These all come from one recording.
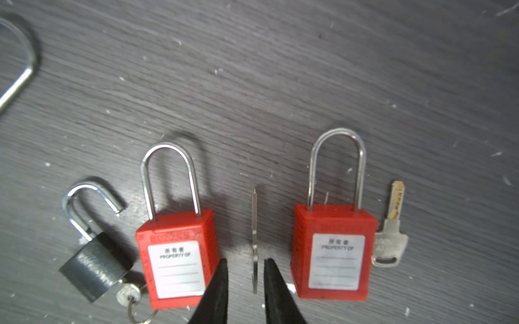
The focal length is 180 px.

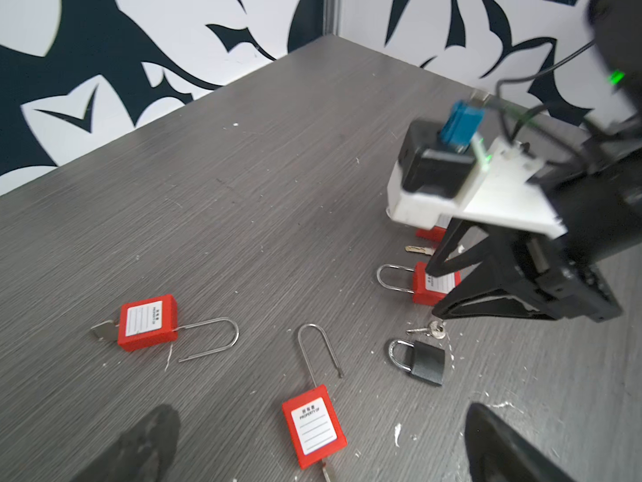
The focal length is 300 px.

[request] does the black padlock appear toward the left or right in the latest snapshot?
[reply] right
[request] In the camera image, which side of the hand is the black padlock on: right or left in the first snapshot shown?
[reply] left
